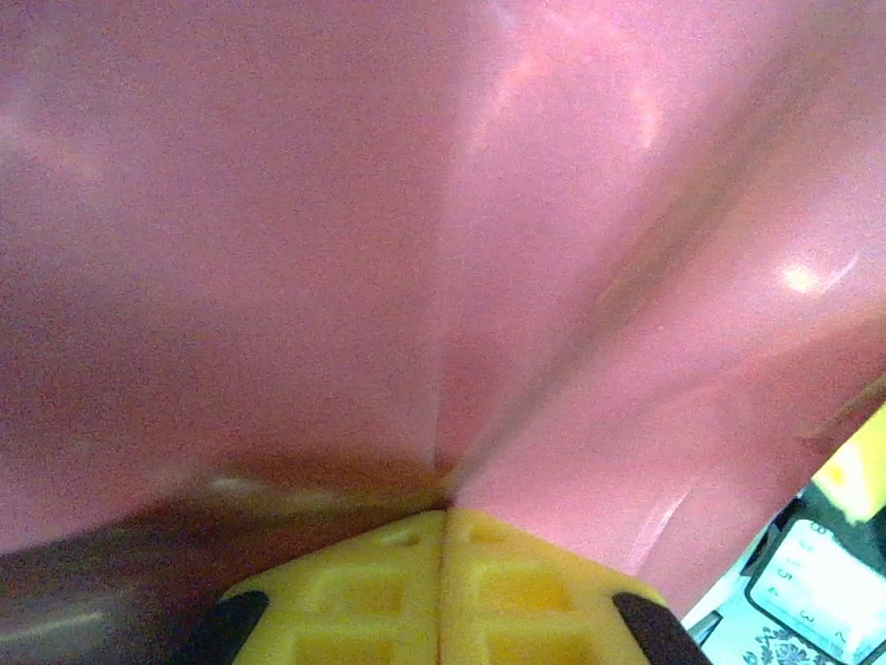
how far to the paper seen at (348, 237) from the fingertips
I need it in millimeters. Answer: 58
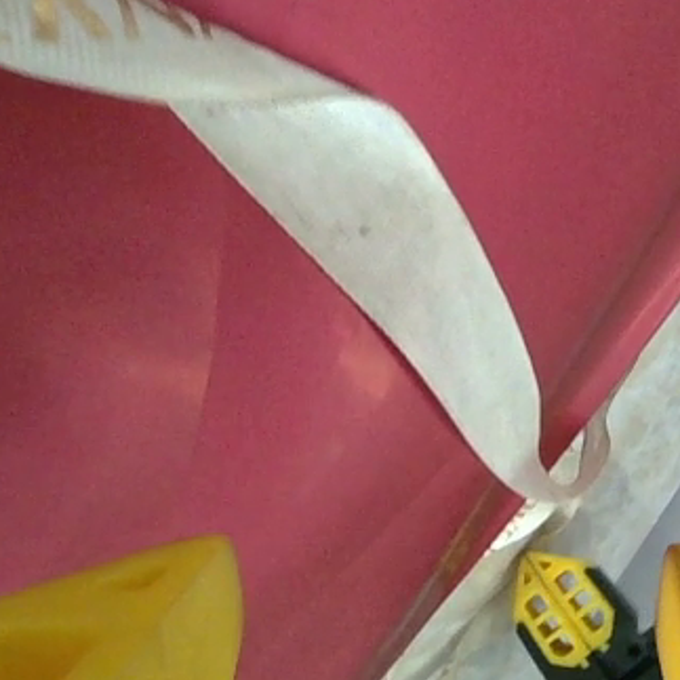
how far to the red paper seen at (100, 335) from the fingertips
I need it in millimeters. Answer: 61
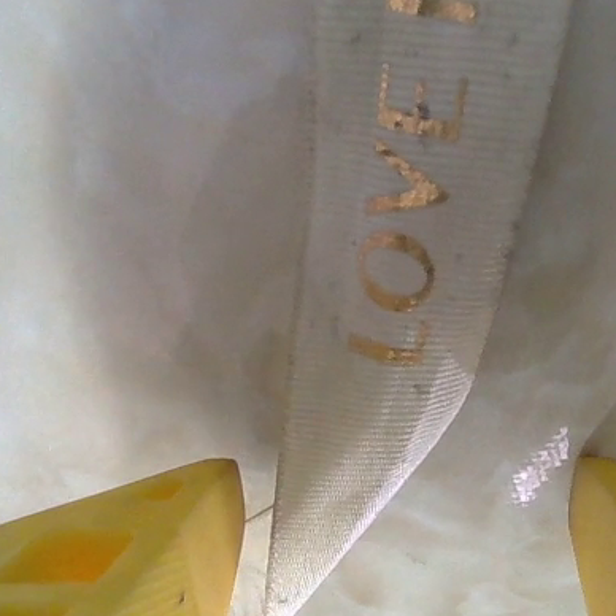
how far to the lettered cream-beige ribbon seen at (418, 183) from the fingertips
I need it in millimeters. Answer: 49
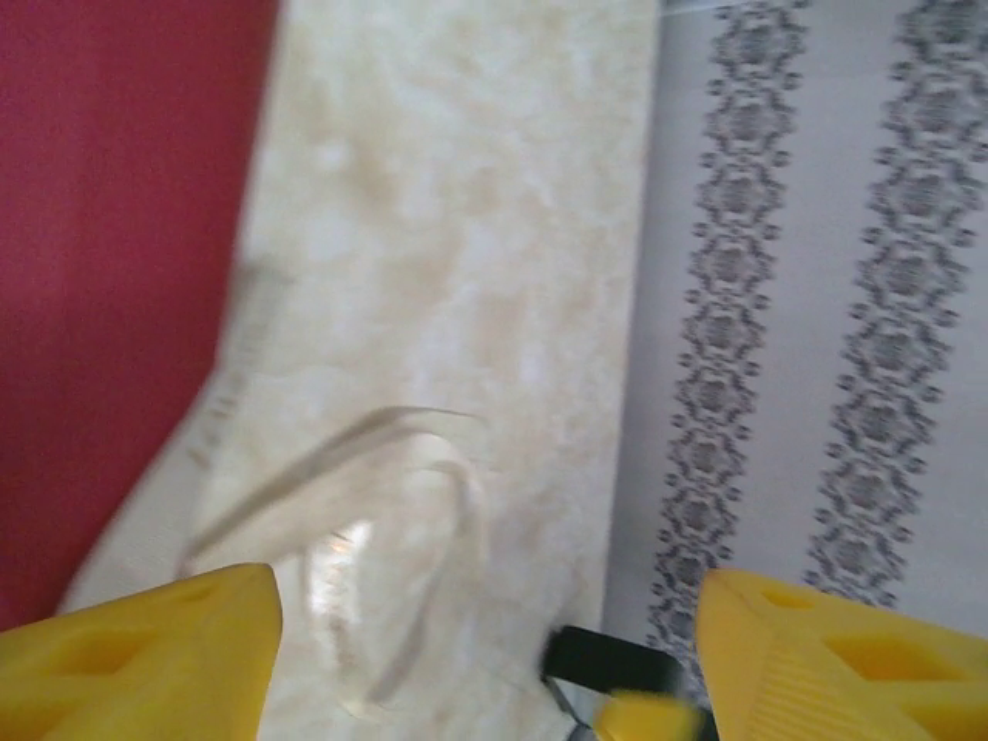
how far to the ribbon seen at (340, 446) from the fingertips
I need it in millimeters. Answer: 177
